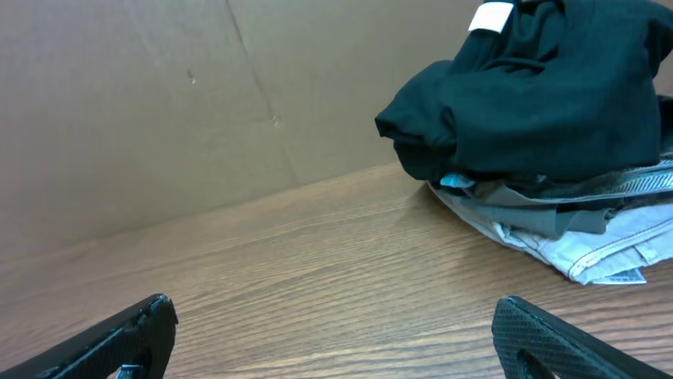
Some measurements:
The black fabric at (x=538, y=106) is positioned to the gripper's right.
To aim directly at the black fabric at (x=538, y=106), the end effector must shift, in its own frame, up.
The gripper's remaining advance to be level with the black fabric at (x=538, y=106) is 181 millimeters.
